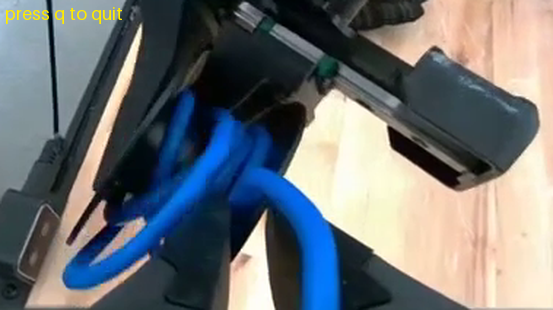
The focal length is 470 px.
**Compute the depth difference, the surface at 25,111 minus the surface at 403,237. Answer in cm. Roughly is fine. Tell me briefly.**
Around 71 cm deeper.

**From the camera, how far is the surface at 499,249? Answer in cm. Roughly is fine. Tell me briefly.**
39 cm, roughly.

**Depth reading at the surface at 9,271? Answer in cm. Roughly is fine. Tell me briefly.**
Depth: 25 cm.

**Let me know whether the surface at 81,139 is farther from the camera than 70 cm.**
Nope.

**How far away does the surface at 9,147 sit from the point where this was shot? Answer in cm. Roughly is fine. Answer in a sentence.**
That's 105 cm.

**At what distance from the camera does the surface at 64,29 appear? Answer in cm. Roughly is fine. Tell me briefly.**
120 cm.

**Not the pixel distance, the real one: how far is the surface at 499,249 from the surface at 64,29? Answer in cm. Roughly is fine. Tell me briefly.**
Around 117 cm.

